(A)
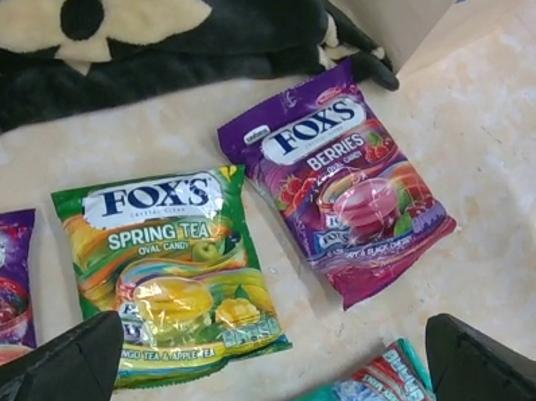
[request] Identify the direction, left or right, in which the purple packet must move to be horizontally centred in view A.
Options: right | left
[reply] left
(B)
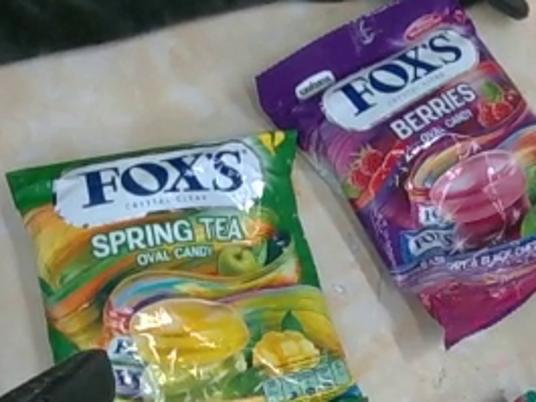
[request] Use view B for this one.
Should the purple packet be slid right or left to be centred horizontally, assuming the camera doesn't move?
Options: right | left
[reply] left
